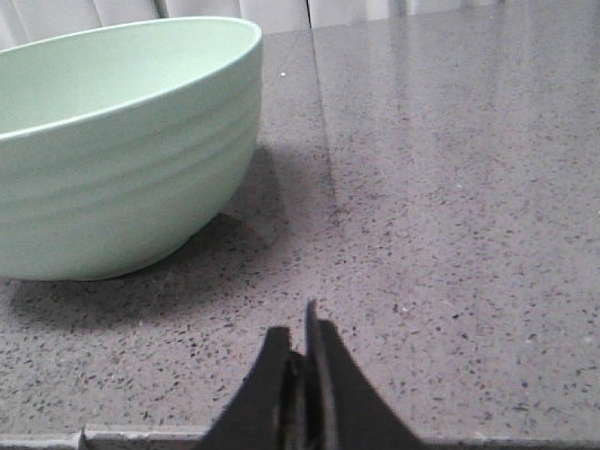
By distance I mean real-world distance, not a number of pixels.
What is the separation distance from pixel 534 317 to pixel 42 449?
0.189 m

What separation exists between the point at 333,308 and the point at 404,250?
0.051 metres

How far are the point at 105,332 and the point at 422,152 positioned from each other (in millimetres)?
222

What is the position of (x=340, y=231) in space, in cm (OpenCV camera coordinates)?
(2.1, 0.4, 29.1)

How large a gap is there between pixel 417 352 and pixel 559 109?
25.3 cm

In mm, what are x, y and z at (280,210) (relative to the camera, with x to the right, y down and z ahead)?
(-11, -9, 321)

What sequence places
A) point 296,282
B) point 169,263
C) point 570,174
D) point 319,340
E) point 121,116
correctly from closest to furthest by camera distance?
point 319,340
point 121,116
point 296,282
point 169,263
point 570,174

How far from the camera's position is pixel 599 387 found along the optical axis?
0.187 meters

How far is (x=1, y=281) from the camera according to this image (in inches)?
11.69

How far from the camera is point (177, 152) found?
221mm

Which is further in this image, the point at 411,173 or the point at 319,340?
the point at 411,173

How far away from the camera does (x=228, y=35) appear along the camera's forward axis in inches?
12.55

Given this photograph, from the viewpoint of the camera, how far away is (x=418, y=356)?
0.210 metres

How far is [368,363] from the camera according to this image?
21.0cm

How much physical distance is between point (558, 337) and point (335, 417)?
15.8cm

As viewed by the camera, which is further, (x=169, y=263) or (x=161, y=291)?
(x=169, y=263)

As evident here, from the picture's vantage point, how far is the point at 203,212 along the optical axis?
0.847ft

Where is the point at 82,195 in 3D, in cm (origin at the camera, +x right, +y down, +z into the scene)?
(-8.2, -1.1, 21.0)

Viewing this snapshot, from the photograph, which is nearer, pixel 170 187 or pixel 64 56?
pixel 170 187

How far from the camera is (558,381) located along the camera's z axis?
19.1cm

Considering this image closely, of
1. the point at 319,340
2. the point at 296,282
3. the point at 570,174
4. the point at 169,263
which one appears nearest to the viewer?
the point at 319,340

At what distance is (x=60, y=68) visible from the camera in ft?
1.159
